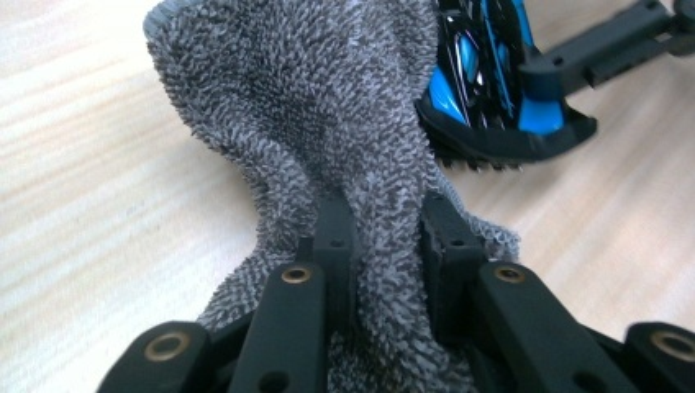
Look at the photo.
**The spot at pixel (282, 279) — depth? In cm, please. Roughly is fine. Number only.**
7

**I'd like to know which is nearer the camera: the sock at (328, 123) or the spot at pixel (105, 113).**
sock at (328, 123)

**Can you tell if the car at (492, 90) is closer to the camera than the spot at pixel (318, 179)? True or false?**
false

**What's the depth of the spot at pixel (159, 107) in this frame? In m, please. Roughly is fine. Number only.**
0.14

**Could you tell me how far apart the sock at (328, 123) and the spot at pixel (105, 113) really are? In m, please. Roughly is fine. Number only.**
0.10

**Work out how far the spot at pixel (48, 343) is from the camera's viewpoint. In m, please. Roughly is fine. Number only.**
0.11

